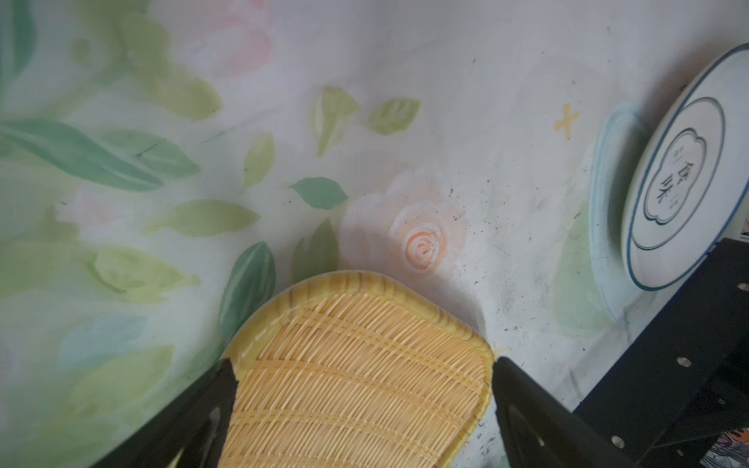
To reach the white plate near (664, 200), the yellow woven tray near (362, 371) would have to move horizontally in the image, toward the right.
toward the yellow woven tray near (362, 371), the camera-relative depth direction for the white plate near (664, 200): closer
